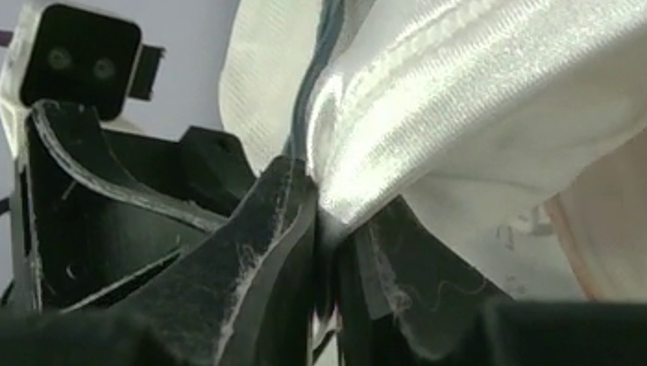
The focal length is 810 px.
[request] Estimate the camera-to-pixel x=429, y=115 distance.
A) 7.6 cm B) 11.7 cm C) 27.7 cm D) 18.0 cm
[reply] B
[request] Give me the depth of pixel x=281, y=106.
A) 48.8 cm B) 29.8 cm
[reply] A
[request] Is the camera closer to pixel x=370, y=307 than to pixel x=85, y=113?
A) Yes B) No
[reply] A
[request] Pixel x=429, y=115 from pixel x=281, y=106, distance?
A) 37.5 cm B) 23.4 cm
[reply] A
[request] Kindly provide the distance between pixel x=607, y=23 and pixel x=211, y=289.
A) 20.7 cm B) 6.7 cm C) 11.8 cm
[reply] B
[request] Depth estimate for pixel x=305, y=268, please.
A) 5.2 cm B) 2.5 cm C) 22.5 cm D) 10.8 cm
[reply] D
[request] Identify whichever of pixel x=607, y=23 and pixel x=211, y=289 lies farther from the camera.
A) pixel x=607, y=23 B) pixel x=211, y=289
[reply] A
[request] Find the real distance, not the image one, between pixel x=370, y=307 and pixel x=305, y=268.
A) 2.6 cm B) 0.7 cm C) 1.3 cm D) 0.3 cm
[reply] A
